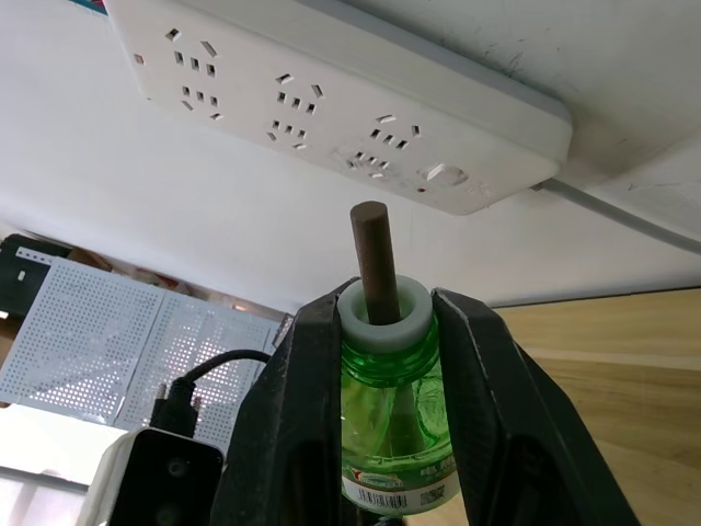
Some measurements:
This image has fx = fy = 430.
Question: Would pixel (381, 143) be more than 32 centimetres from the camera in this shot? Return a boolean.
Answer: False

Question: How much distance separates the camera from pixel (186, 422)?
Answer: 18.7 centimetres.

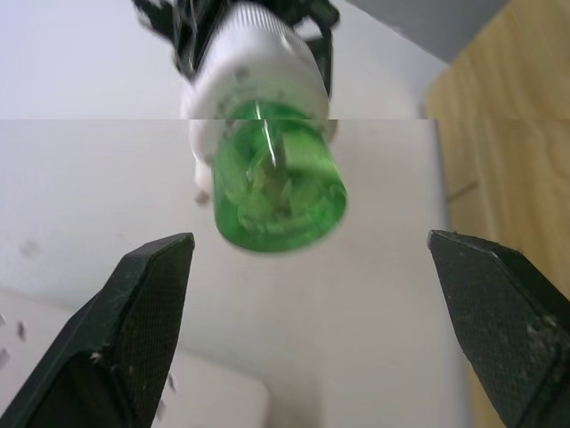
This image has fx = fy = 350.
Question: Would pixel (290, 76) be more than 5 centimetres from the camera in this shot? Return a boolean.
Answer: True

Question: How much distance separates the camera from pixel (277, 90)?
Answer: 12.6 centimetres.

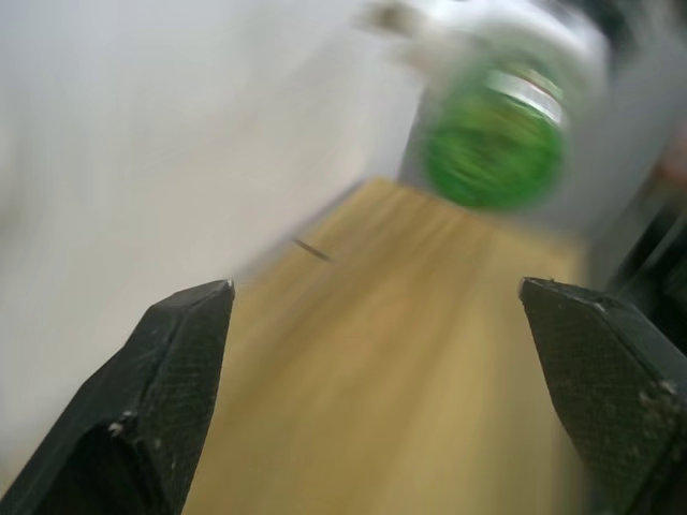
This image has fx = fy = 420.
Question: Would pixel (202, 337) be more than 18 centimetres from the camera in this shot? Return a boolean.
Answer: False

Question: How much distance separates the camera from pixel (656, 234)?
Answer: 88.4 centimetres.

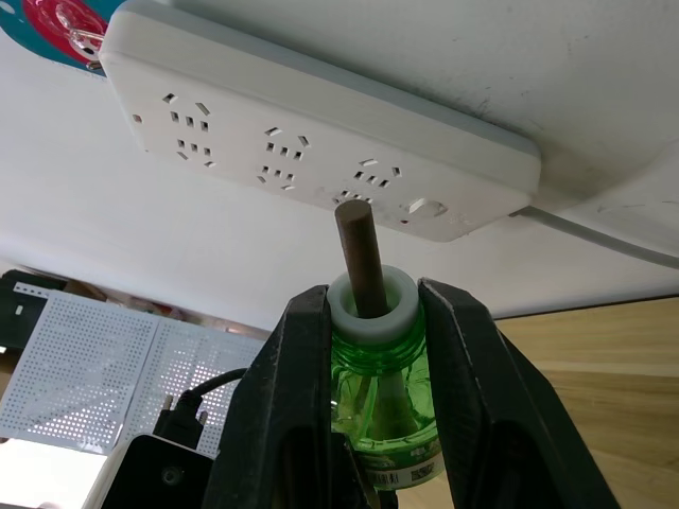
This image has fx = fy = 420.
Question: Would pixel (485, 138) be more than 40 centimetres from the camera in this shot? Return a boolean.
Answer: False

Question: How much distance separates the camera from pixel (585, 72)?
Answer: 14.5 centimetres.

